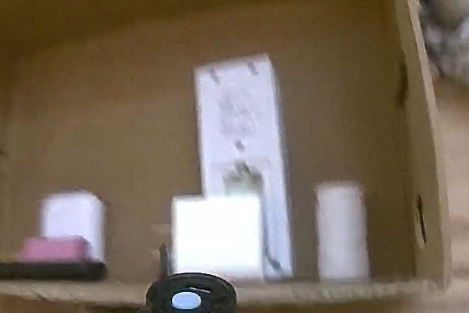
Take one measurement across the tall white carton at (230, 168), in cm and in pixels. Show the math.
Actual size ≈ 4.6 cm
Edges: (201, 171), (285, 165)
Apparent size = sqrt((285 - 201)^2 + (171 - 165)^2) = 84 px
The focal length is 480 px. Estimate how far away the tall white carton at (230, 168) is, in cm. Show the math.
Distance = focal length * actual size / apparent size = 480 * 4.6 / 84 = 26.3 cm
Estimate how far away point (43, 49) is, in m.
0.335
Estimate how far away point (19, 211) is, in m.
0.327
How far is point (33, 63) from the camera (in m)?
0.341
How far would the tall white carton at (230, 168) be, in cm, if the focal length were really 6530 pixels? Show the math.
Distance = focal length * actual size / apparent size = 6530 * 4.6 / 84 = 357.6 cm
